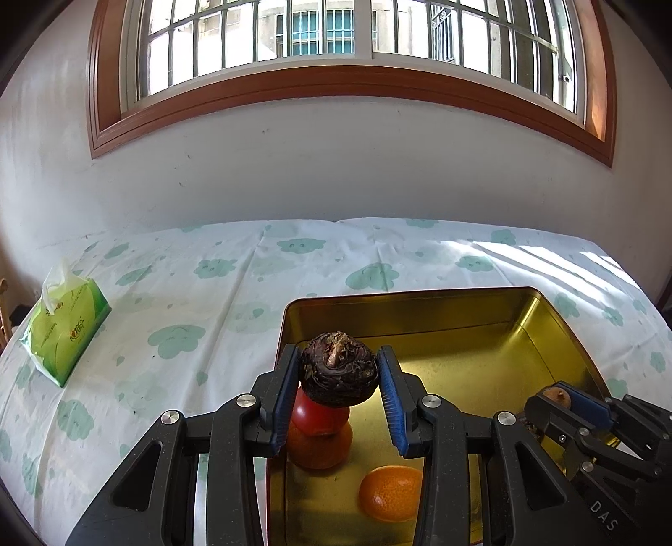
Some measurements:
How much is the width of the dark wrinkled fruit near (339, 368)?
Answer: about 33mm
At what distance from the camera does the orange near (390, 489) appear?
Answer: about 98mm
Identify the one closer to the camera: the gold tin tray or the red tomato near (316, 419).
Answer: the red tomato
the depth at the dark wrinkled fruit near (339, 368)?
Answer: about 101mm
